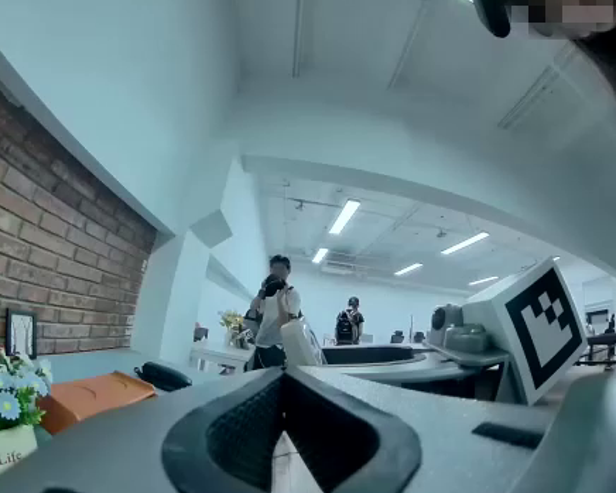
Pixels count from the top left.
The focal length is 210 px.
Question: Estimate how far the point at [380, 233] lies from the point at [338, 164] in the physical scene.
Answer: 321.8 centimetres.

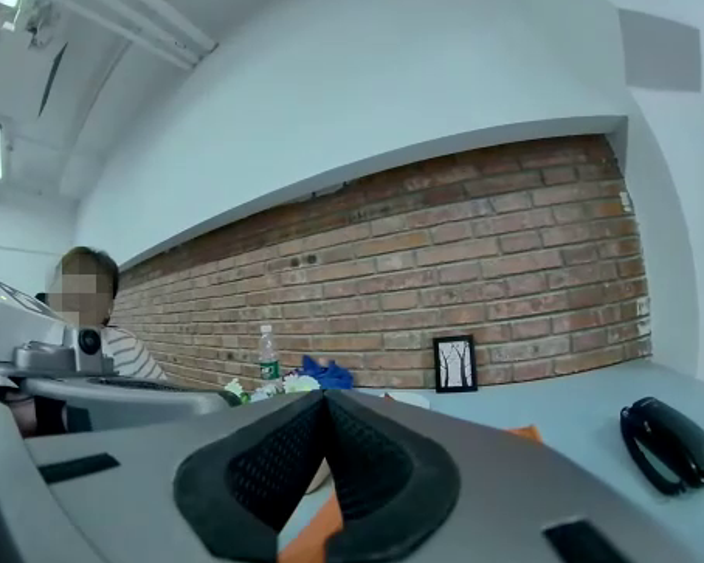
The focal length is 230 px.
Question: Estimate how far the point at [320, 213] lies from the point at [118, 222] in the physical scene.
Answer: 176.8 centimetres.

